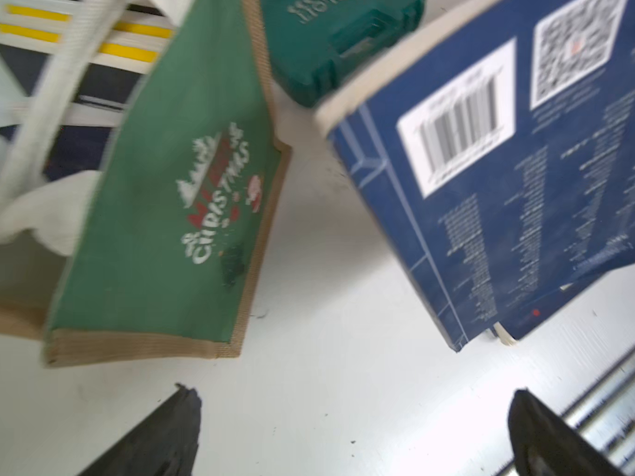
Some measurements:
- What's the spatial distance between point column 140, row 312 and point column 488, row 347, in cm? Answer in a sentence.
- The segment joining point column 140, row 312 and point column 488, row 347 has a length of 33 cm.
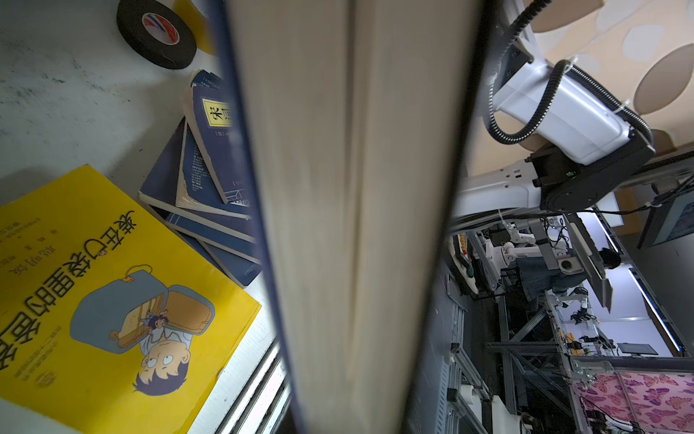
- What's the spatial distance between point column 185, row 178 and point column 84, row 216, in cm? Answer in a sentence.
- The segment joining point column 185, row 178 and point column 84, row 216 has a length of 8 cm.
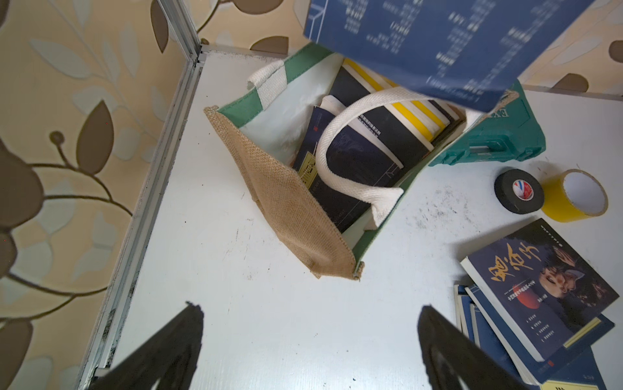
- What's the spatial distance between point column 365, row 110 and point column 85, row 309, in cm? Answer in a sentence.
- The segment joining point column 365, row 110 and point column 85, row 309 has a length of 52 cm.
